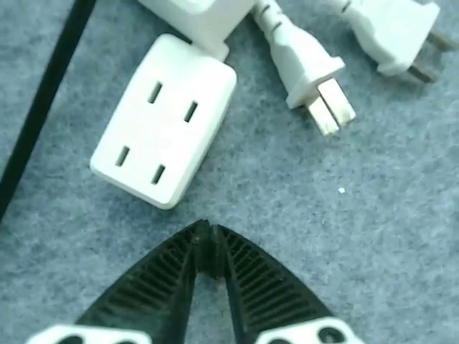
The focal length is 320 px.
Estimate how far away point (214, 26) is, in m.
0.10
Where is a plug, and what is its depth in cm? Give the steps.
Position in the image: (160, 132)
Endpoints: (129, 191), (202, 51)
Size in the image = sqrt((202 - 129)^2 + (191 - 51)^2) = 158 px
Actual size: about 5.0 cm
Distance = focal length * actual size / size in the image = 320 * 5.0 / 158 = 10.1 cm
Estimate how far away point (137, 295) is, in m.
0.09
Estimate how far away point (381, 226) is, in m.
0.12
